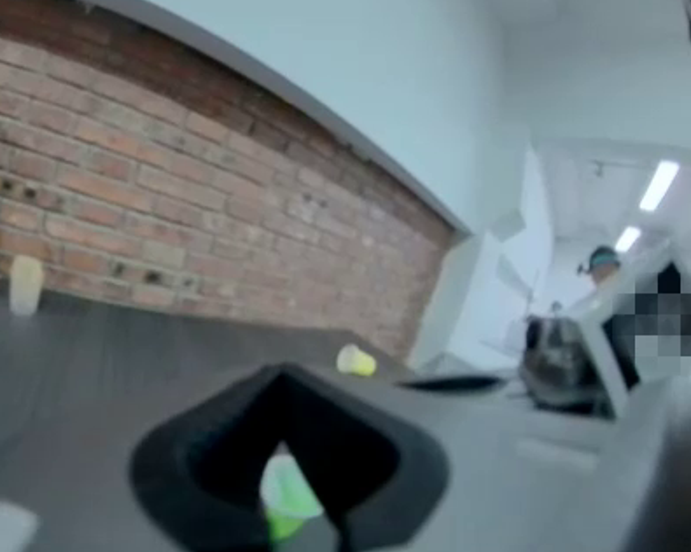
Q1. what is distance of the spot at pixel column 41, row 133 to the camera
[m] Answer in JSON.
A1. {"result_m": 0.254}

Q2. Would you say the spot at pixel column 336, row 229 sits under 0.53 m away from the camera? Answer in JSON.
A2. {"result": false}

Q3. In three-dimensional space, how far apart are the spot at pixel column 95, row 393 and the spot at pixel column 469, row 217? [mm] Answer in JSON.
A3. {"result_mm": 1573}

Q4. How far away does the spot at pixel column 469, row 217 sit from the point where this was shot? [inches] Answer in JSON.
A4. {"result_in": 54.3}

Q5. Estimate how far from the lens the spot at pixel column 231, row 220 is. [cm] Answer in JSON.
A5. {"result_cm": 62.9}

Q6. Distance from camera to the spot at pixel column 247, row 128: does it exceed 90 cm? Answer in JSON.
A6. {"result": false}

